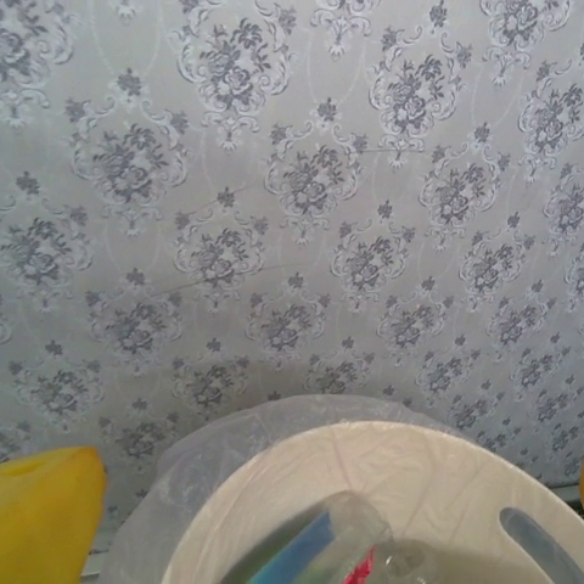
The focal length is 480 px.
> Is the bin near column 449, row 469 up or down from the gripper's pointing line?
In the end effector's frame, pointing straight at the bin near column 449, row 469 requires the gripper to move down.
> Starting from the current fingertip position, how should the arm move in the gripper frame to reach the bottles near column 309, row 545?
Looks like 0.8 inches to the left, 9.1 inches down and 6.0 inches forward.
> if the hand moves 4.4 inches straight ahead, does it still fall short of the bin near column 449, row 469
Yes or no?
yes
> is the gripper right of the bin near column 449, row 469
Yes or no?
no
